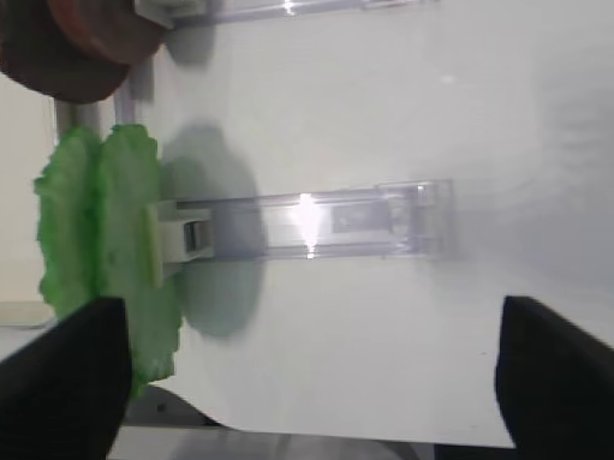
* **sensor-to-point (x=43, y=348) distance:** 9.6 cm
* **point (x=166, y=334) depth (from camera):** 28.0 cm
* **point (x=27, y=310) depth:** 33.9 cm
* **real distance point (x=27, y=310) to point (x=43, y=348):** 27.2 cm
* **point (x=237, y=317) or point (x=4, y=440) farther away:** point (x=237, y=317)
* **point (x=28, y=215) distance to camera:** 34.4 cm
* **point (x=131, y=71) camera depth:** 31.9 cm
